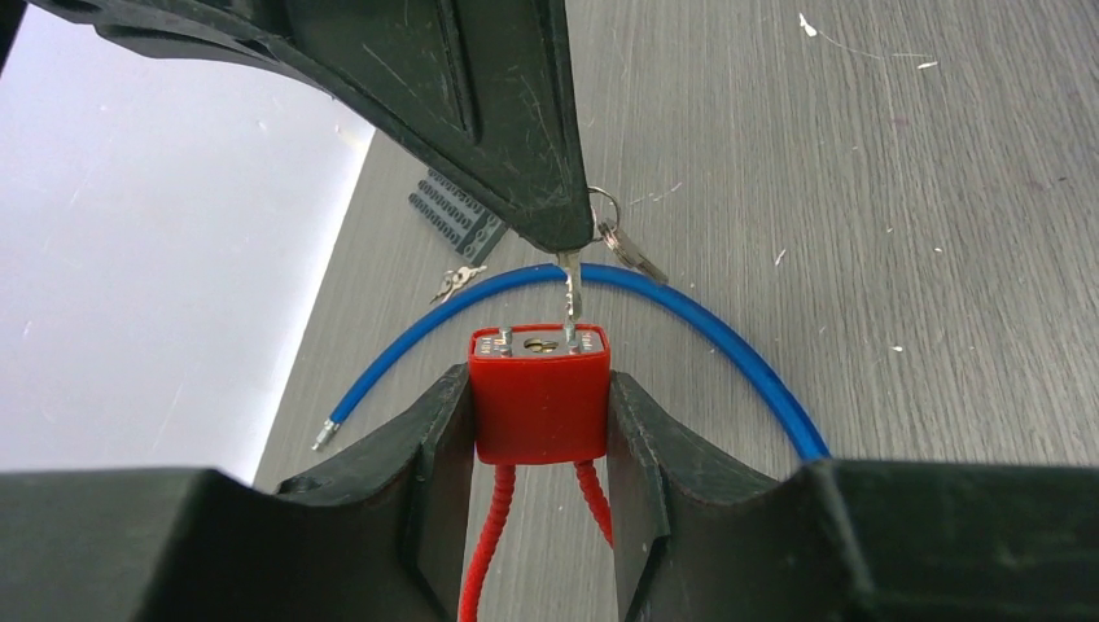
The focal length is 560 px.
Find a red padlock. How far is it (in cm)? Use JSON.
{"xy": [539, 379], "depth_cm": 12.9}
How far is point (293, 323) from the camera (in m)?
0.653
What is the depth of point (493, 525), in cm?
15.5
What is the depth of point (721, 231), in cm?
32.8
